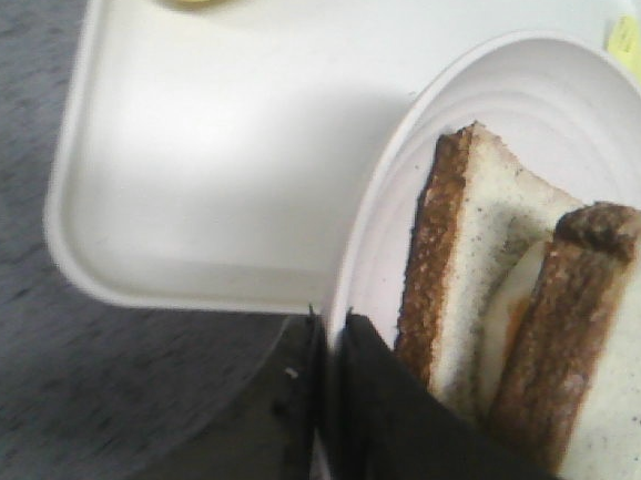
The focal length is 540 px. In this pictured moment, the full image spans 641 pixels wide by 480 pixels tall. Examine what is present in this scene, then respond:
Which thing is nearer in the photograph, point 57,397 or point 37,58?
point 57,397

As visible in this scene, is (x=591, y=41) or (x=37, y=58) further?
(x=591, y=41)

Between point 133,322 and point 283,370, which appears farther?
point 133,322

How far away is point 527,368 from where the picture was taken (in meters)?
0.131

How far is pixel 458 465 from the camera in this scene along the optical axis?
67 mm

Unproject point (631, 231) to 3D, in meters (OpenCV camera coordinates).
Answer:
(0.069, -0.002, 0.121)

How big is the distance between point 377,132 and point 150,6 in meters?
0.121

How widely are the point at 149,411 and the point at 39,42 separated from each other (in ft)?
0.487

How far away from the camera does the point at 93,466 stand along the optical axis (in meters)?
0.191

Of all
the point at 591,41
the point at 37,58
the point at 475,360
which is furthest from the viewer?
the point at 591,41

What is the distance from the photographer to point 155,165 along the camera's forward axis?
22.1 cm

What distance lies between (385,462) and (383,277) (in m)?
0.081

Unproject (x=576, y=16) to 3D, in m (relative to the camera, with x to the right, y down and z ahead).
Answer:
(0.182, -0.159, 0.384)

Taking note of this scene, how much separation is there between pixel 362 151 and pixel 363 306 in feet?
0.477

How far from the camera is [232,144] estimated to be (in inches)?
9.43

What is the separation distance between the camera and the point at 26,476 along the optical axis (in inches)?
7.16

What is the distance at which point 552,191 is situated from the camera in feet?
0.528

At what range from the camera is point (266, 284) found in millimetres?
230

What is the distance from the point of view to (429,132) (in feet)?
0.496

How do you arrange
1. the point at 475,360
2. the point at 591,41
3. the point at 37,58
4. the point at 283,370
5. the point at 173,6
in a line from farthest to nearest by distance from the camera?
the point at 591,41, the point at 173,6, the point at 37,58, the point at 475,360, the point at 283,370

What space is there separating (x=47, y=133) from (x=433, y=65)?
0.205 meters

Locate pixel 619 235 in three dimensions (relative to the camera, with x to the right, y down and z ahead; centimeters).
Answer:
(6.7, -0.1, 12.2)

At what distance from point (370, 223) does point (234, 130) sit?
0.122 m
